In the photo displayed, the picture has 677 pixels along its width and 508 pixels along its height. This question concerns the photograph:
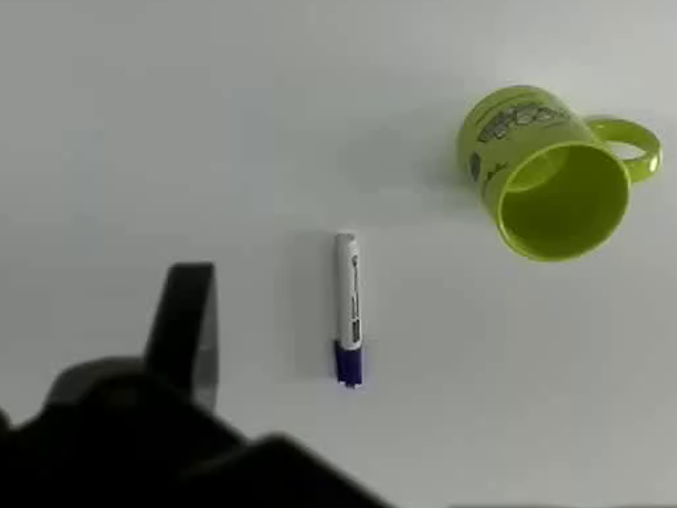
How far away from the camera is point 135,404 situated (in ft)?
0.375

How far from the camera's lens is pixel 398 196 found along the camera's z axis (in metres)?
0.697

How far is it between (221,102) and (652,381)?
0.439 m

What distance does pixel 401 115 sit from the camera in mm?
664

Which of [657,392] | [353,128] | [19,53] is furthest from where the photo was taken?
[657,392]

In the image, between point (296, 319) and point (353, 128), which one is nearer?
point (353, 128)

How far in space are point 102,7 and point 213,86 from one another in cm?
8.8

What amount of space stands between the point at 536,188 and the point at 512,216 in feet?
0.111

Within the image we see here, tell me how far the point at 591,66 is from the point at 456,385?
28.0cm

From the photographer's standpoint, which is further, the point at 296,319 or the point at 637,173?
the point at 296,319

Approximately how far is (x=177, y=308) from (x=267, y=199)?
0.545 m

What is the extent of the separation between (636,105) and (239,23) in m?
0.287

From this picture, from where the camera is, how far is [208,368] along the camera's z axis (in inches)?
5.58

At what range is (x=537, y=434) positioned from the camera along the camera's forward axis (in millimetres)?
840

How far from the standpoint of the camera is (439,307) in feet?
2.473

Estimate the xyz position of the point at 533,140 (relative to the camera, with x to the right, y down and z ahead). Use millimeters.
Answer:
(120, -70, 602)

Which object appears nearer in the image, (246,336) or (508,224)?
(508,224)

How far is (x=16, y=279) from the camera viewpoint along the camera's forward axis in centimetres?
68.3

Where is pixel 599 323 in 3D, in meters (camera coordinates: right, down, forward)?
(0.207, 0.054, 0.787)

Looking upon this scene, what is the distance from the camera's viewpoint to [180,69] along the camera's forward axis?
0.622m

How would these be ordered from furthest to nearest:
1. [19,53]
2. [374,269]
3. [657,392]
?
[657,392], [374,269], [19,53]

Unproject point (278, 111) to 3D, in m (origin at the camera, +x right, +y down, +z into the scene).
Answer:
(-0.041, -0.096, 0.648)

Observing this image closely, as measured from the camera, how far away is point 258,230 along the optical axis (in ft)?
2.276
